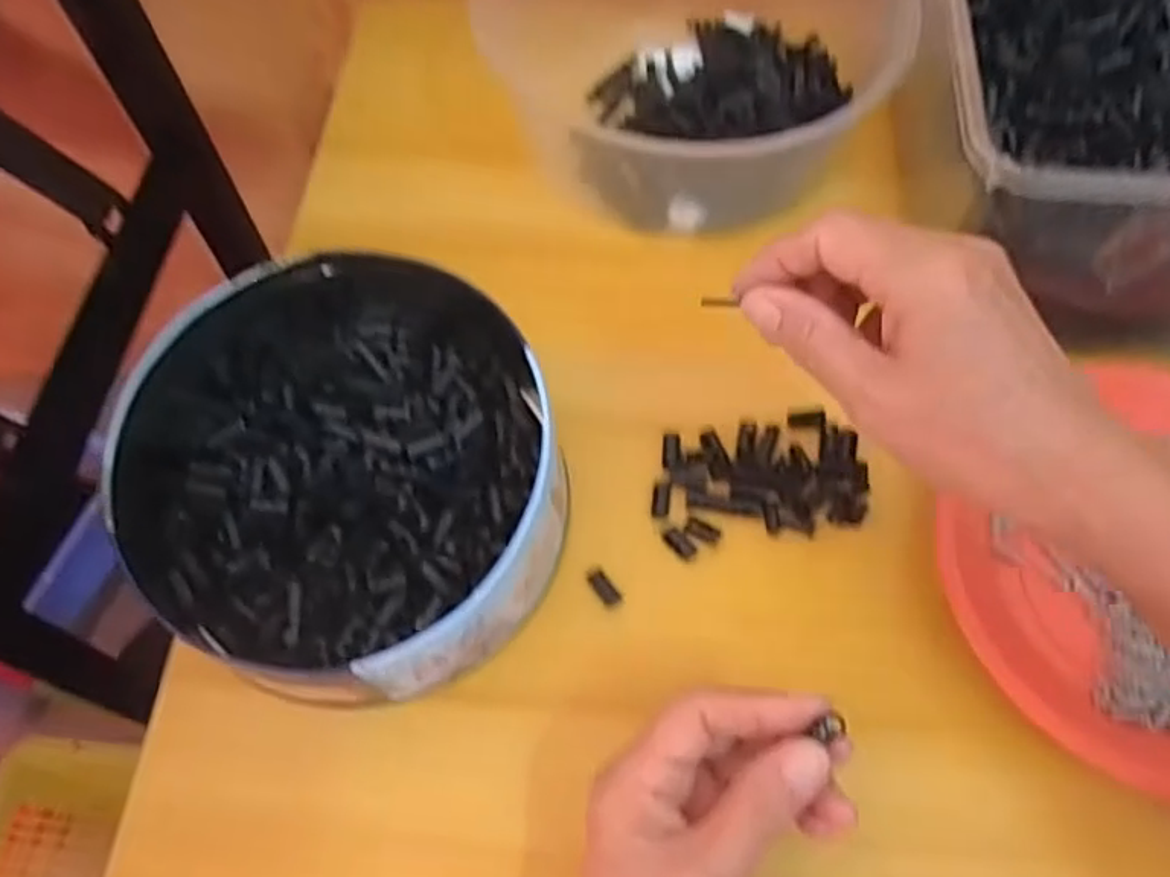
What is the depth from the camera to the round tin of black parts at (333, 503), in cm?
39.5
